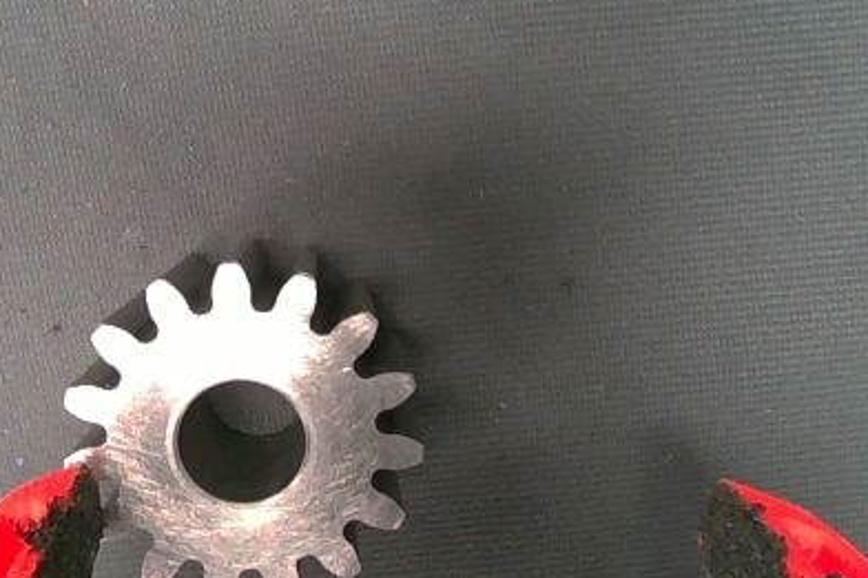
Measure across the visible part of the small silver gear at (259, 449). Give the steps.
Actual size ≈ 3.9 cm
Endpoints: (151, 287), (344, 576)
Size in pixels = √((344 - 151)² + (576 - 287)²) = 348 px
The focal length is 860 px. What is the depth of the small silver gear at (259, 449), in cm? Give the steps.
Distance = focal length × actual size / size in pixels = 860 × 3.9 / 348 = 9.6 cm
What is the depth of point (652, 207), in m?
0.118
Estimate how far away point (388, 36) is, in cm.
11.3
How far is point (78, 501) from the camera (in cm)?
9.0
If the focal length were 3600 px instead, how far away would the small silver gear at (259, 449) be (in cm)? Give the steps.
Distance = focal length × actual size / size in pixels = 3600 × 3.9 / 348 = 40.3 cm
